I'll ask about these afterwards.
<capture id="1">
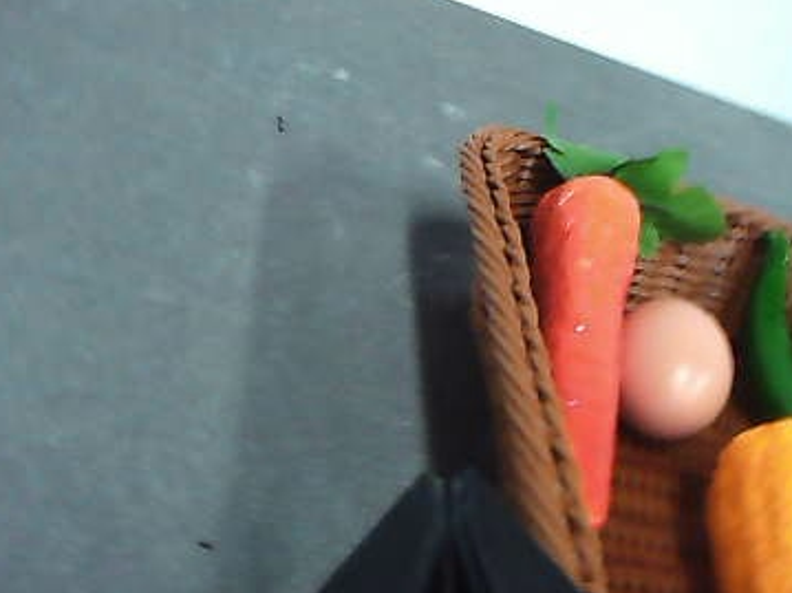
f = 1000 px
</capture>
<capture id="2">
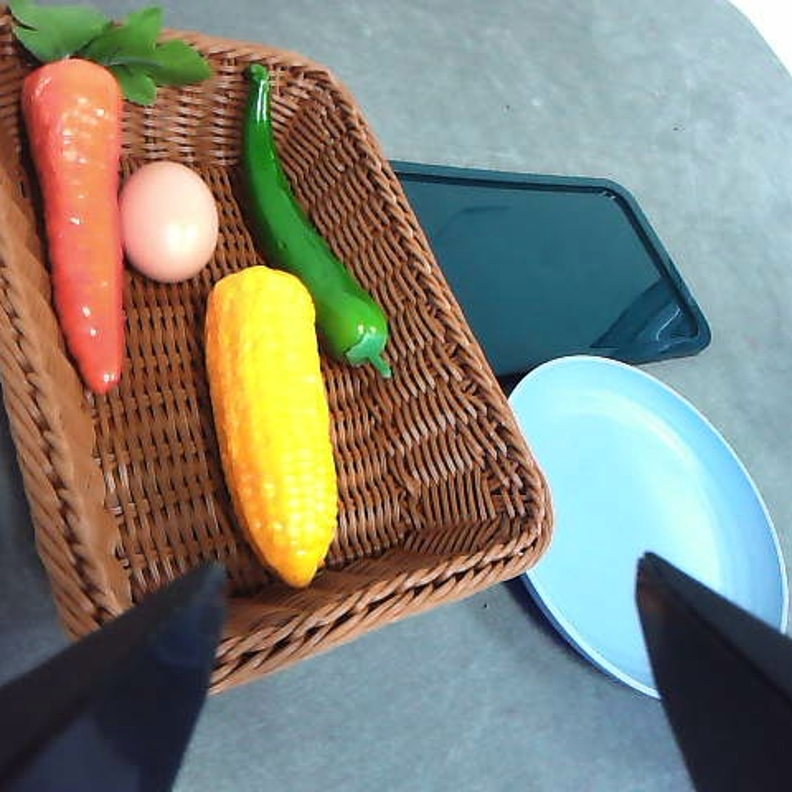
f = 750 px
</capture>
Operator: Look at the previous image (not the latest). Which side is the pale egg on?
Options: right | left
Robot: right
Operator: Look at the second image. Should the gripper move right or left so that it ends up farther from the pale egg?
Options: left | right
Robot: right
